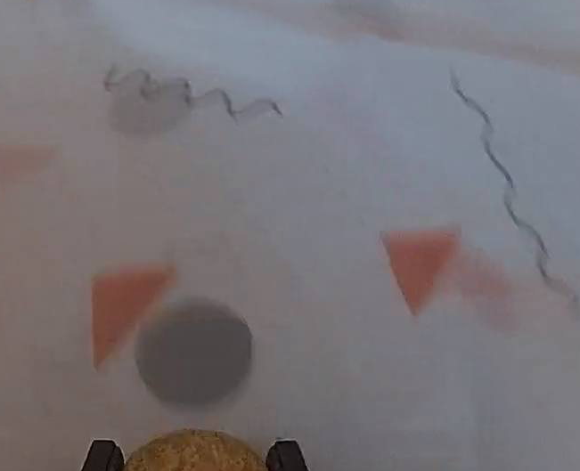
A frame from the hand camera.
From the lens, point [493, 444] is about 4.9 inches away.
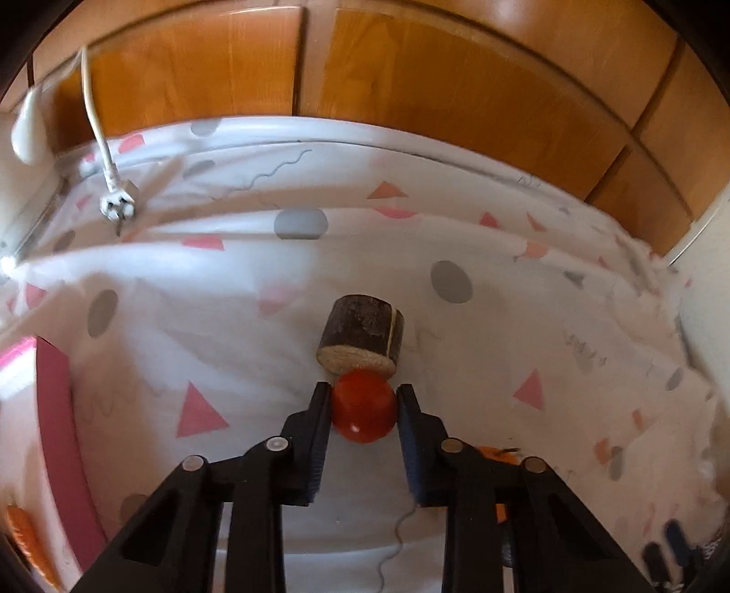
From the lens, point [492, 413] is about 5.3 inches away.
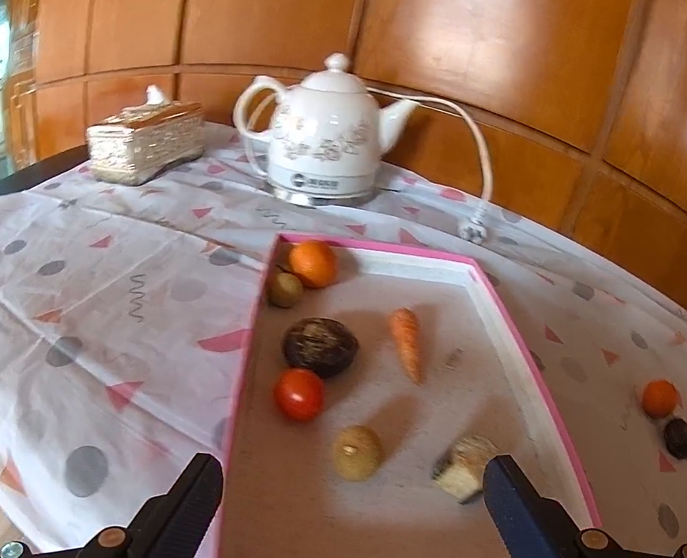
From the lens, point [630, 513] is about 6.8 inches away.
